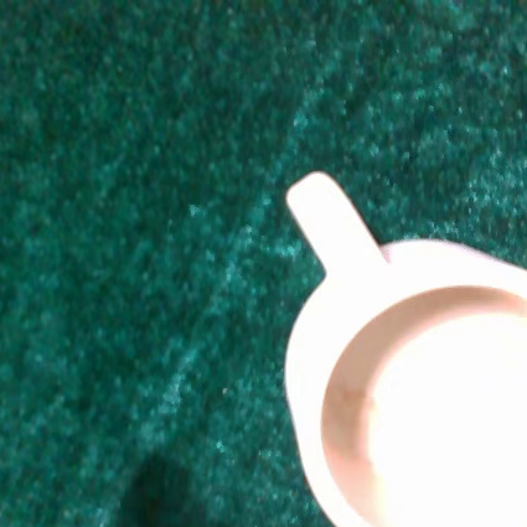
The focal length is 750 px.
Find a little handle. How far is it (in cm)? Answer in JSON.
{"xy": [334, 226], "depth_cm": 13.0}
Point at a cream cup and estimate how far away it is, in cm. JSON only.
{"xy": [455, 422], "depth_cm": 15.9}
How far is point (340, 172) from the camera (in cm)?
15.9
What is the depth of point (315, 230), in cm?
13.3
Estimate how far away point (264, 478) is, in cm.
17.1
